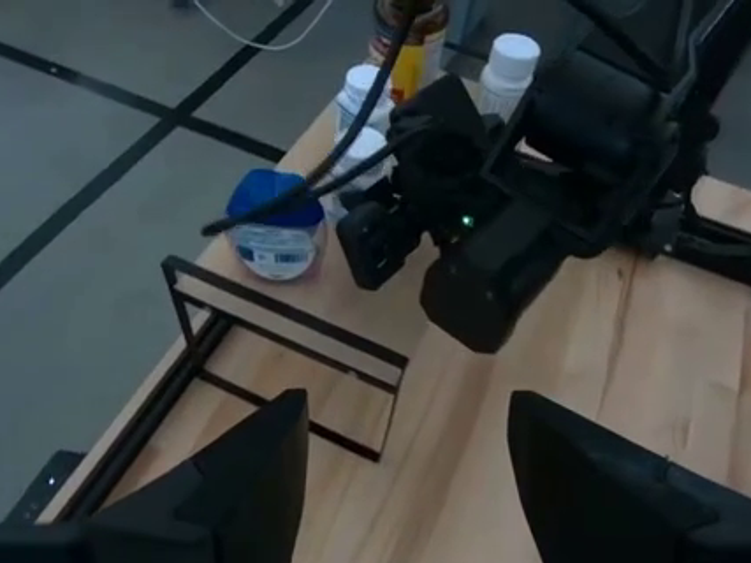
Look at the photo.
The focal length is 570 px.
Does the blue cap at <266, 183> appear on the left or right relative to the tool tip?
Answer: left
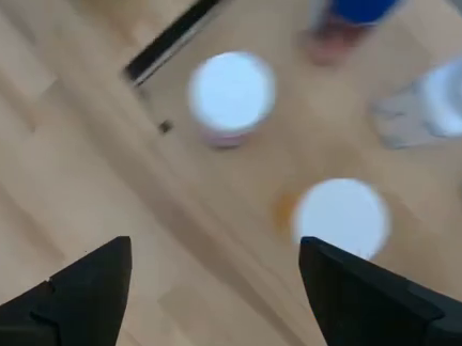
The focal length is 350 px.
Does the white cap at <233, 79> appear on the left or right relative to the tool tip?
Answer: right
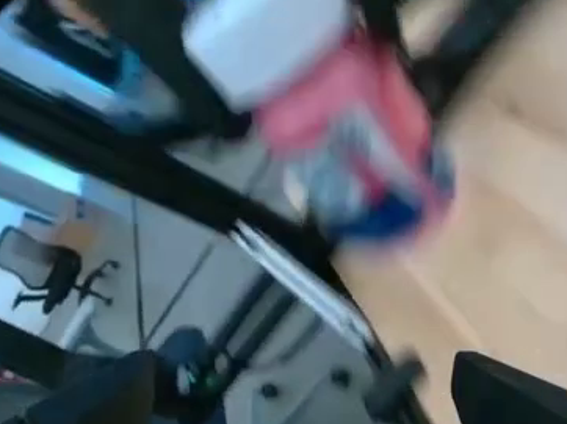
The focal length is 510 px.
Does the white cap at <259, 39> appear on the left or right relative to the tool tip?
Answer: left
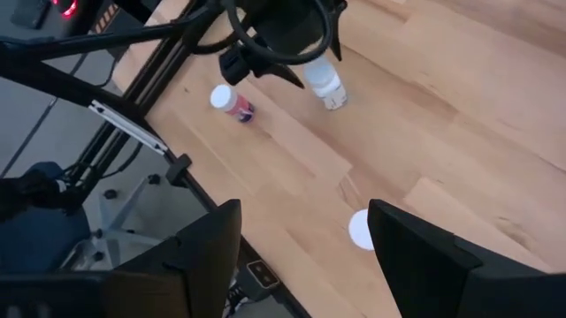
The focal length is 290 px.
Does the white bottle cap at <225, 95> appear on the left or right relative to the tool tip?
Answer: left
